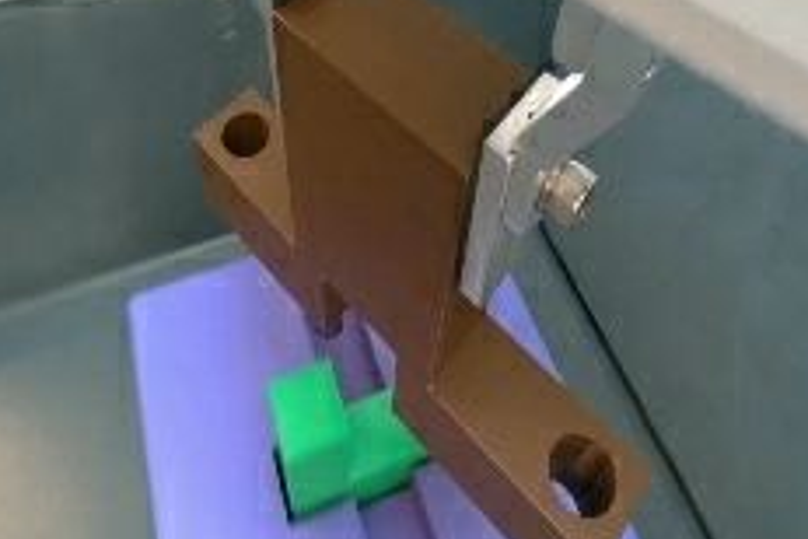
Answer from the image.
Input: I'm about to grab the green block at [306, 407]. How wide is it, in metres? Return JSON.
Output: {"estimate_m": 0.029}
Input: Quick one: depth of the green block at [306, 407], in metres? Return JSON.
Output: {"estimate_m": 0.244}
